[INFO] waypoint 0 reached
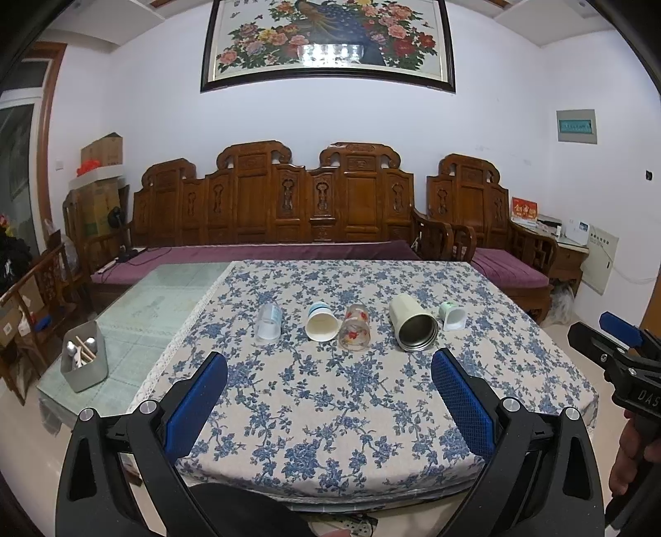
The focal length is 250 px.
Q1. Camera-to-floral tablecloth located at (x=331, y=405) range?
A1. Depth: 0.39 metres.

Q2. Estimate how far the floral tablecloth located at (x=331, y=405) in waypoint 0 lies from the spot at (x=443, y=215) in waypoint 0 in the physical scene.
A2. I get 1.57 metres.

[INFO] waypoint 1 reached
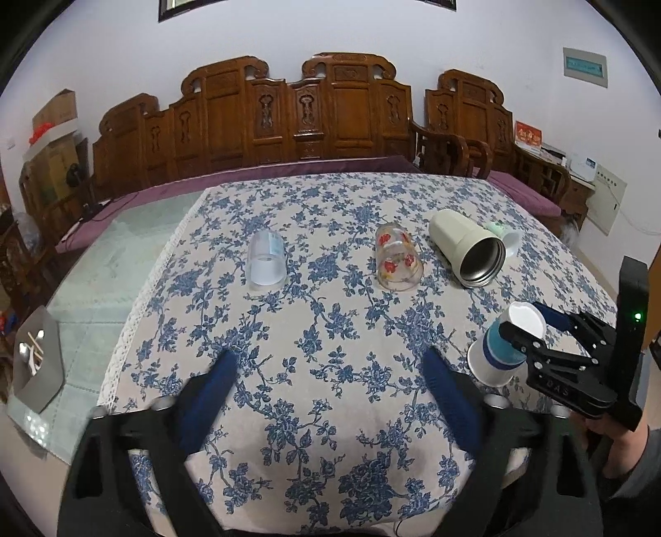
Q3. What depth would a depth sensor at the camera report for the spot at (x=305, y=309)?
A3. About 0.33 metres from the camera.

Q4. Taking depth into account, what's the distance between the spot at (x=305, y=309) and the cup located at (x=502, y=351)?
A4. approx 0.25 metres

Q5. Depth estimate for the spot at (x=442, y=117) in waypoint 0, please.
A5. Its depth is about 1.39 metres.

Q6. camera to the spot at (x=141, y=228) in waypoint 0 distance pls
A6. The camera is 1.57 metres from the spot at (x=141, y=228) in waypoint 0.

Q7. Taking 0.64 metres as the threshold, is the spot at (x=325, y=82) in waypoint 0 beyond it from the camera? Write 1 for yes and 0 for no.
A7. 1

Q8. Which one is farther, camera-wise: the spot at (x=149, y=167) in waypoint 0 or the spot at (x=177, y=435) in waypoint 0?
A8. The spot at (x=149, y=167) in waypoint 0 lies farther out.

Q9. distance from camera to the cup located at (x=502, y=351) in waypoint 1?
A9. The camera is 0.21 metres from the cup located at (x=502, y=351) in waypoint 1.

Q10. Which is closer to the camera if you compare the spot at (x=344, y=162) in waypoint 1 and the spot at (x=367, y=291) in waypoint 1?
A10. Going with the spot at (x=367, y=291) in waypoint 1.

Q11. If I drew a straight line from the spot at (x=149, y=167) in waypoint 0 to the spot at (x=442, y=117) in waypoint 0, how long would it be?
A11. About 2.22 metres, straight-line.

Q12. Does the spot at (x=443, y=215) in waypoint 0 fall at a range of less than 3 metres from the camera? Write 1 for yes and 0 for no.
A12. 1

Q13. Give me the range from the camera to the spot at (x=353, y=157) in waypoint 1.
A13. The spot at (x=353, y=157) in waypoint 1 sits about 1.29 metres away.

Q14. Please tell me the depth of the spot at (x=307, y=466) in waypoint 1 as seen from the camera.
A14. That's 0.19 metres.

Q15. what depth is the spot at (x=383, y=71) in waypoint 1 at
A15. The depth is 1.05 metres.

